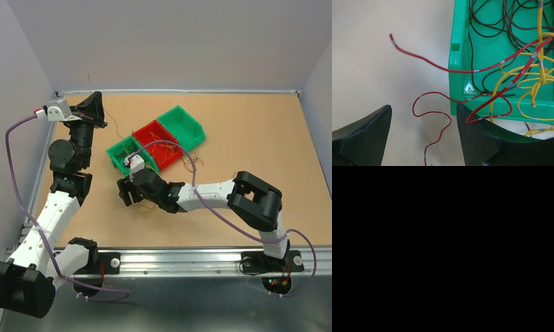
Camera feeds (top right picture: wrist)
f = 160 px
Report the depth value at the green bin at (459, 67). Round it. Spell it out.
Five inches.

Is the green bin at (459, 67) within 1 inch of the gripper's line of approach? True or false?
False.

